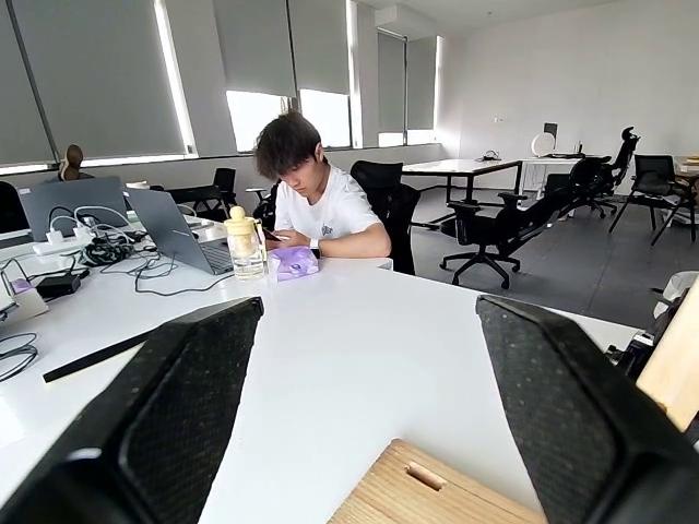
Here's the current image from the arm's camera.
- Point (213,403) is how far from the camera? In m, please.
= 0.071
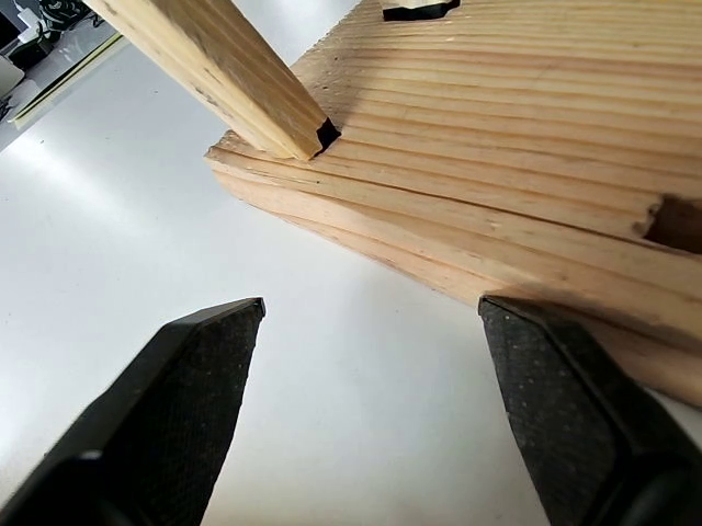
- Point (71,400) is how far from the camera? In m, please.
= 0.147
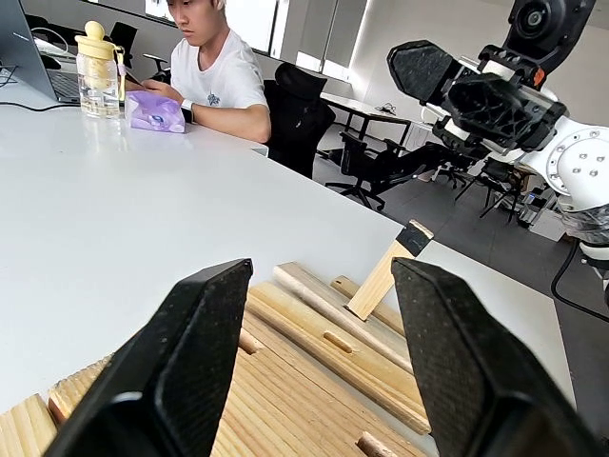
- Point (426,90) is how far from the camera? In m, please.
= 0.205
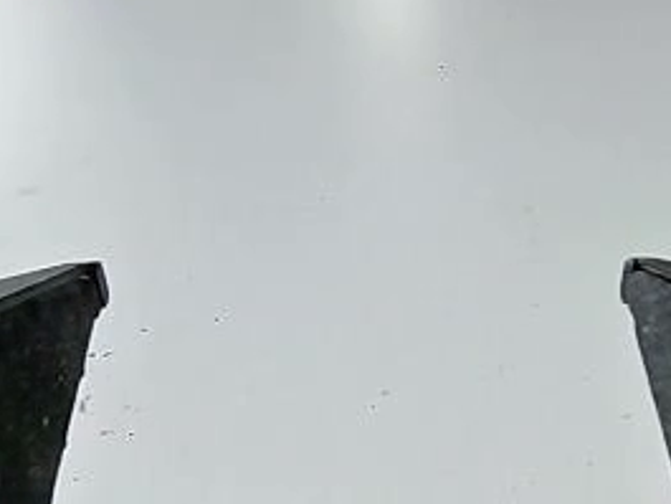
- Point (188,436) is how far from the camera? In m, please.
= 0.206
